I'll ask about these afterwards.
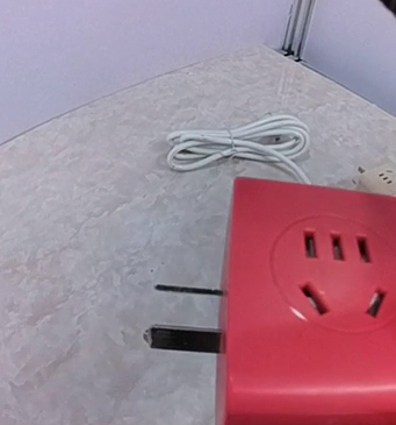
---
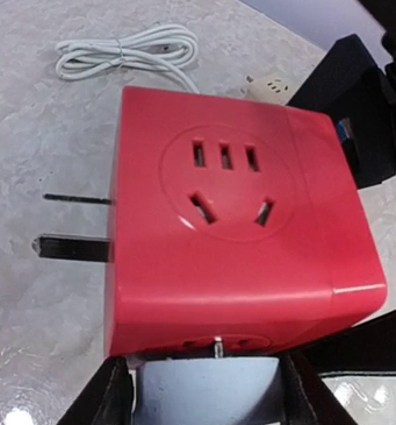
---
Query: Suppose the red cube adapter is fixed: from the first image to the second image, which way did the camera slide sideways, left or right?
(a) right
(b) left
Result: a
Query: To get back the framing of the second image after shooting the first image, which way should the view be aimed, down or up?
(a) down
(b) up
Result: a
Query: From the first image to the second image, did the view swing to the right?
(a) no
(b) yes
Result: b
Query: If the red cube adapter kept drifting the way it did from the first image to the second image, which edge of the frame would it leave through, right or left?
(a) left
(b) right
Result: a
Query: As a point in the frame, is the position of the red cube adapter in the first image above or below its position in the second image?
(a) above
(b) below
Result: b
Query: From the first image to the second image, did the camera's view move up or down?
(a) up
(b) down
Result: b
